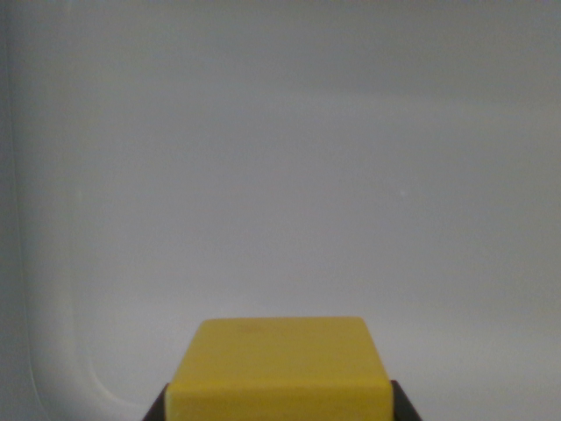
distance from camera to point column 539, row 29? -> 37.9 centimetres
Looking at this photo, what's the depth of point column 422, row 382? -> 41.4 centimetres
From the camera's point of view, is point column 271, row 222 more than 60 centimetres away? Answer yes or no. -> No
how far point column 271, row 222 from point column 43, row 182 -> 16.9 centimetres
Between point column 19, row 174 and point column 217, row 16, how far is it? -> 18.2 centimetres
So how far away from us is point column 525, row 224 in this picture? -> 39.8 centimetres
